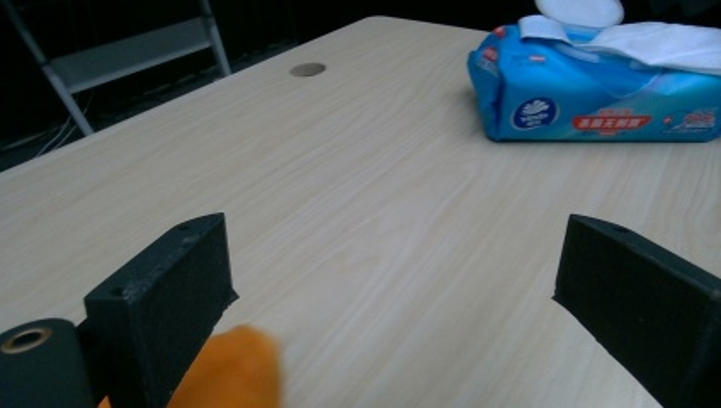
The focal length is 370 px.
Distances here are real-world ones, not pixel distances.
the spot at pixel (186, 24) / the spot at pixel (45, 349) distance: 83.7 in
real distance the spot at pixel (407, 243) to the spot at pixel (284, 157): 6.1 in
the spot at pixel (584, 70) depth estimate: 11.6 in
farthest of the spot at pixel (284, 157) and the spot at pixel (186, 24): the spot at pixel (186, 24)
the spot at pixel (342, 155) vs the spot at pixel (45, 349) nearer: the spot at pixel (45, 349)
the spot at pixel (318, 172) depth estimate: 12.8 in
